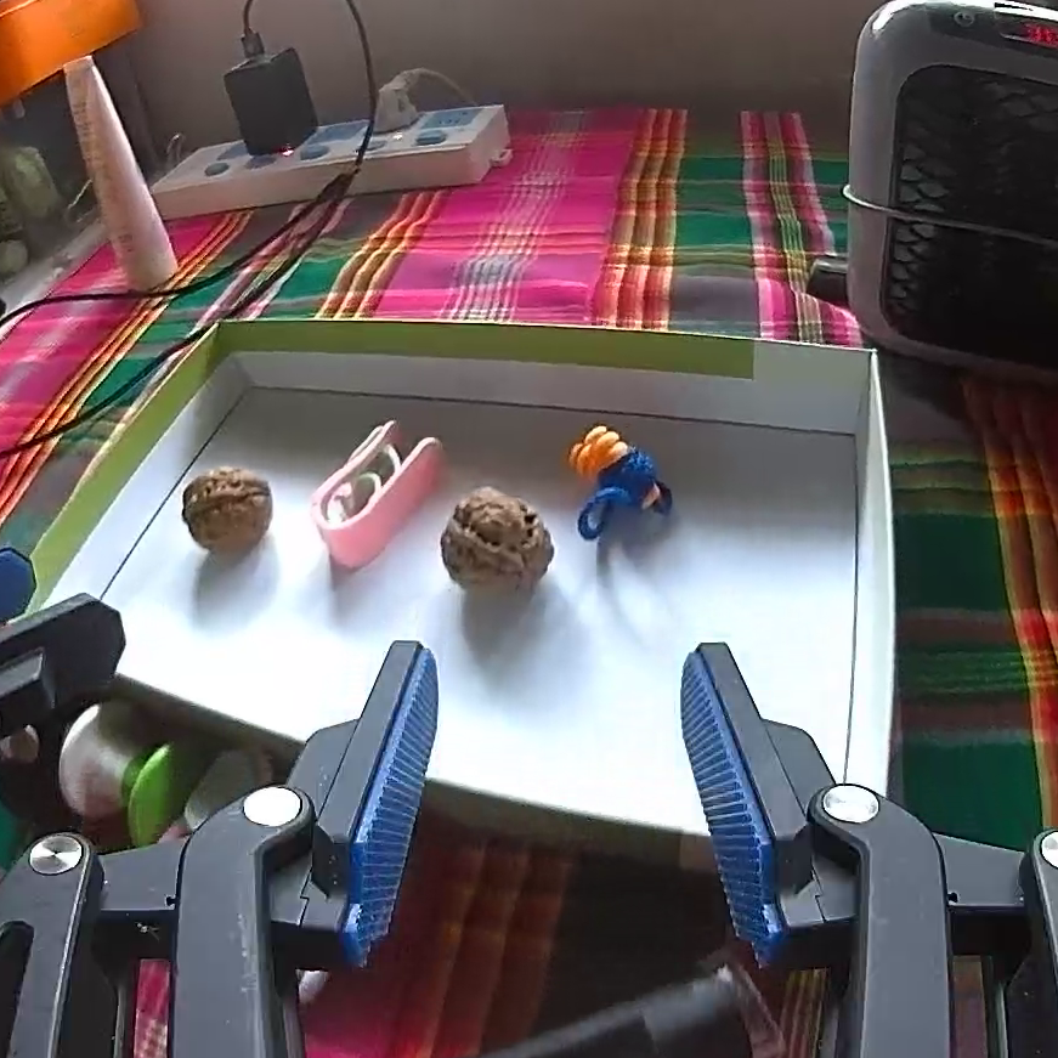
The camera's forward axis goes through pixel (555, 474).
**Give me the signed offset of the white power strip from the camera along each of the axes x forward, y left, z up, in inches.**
(15.6, 2.2, 7.4)

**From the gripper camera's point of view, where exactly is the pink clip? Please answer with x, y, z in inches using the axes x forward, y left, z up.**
(8.8, 2.1, -0.1)

